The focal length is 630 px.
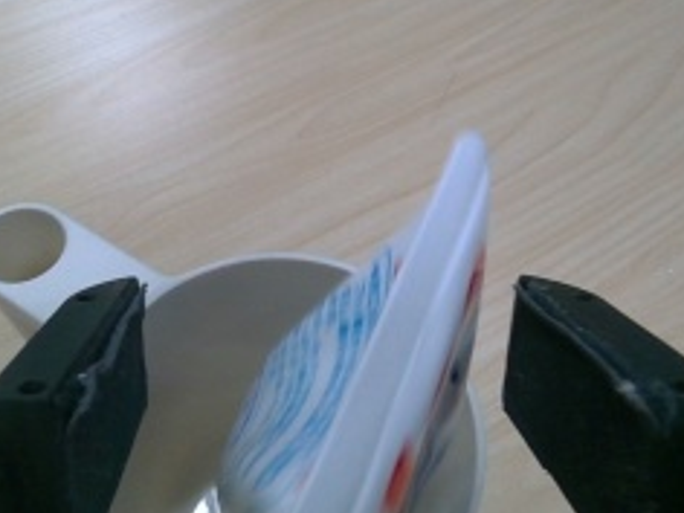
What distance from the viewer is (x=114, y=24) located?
0.31 m

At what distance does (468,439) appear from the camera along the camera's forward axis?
0.404 feet

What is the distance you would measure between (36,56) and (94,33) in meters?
0.03

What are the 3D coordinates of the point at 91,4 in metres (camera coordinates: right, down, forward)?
(-0.131, -0.131, 0.318)

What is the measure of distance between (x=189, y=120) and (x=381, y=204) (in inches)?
3.76

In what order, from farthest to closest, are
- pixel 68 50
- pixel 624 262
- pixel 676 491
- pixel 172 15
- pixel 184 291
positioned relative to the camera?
pixel 172 15 → pixel 68 50 → pixel 624 262 → pixel 184 291 → pixel 676 491

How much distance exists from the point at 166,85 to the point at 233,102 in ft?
0.11

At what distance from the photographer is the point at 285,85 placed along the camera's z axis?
306mm

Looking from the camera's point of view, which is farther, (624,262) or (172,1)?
(172,1)

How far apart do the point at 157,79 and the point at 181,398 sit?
0.623 ft

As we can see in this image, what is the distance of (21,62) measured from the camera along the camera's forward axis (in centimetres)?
28.9

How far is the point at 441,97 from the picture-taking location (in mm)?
316

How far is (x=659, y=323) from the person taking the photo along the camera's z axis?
0.862ft

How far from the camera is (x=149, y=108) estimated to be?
0.28 meters

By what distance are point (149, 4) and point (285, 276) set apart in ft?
0.81

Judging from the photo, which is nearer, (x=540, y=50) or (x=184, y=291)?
(x=184, y=291)

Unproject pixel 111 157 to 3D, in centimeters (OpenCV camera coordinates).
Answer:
(-10.1, -4.3, 26.7)

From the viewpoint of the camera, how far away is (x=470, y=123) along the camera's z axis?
0.31 meters

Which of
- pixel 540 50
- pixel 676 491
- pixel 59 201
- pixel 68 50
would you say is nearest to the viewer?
pixel 676 491

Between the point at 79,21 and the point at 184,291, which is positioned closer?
the point at 184,291

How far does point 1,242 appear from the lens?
13.2 centimetres

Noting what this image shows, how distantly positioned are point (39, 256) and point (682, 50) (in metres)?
0.35

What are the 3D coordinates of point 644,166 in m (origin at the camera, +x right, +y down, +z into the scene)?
(0.138, -0.041, 0.309)
